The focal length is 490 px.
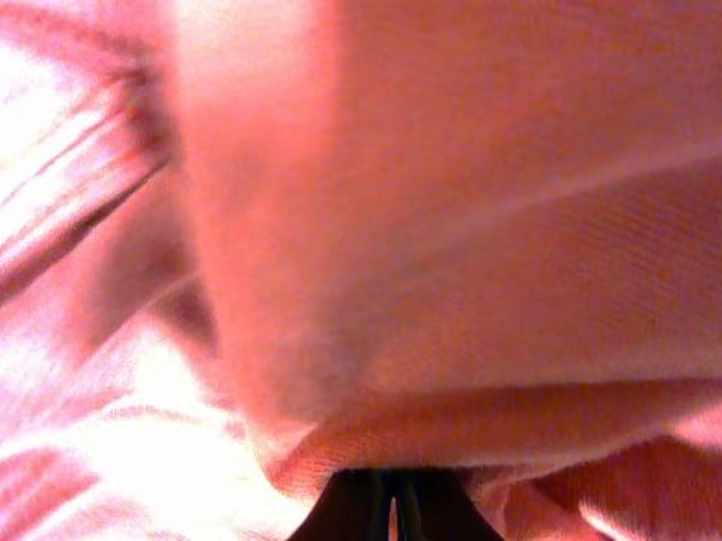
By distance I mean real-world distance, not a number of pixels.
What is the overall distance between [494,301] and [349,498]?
38 millimetres

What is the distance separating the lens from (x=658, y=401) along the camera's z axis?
8.7 centimetres

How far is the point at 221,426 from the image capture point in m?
0.10

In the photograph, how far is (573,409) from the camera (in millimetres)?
87

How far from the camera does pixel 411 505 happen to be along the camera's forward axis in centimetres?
6.5

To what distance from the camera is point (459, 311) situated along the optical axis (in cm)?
8.1

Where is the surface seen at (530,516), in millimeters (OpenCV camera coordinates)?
(36, 53, 102)

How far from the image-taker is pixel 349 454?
78 mm

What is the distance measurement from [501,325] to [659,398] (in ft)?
0.12

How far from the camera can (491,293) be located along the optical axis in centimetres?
8.0

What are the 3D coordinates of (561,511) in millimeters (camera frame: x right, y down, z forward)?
(43, 51, 101)

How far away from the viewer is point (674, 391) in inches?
3.42

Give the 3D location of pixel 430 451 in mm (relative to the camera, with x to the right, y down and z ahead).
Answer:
(12, 31, 82)

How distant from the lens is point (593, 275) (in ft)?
0.25
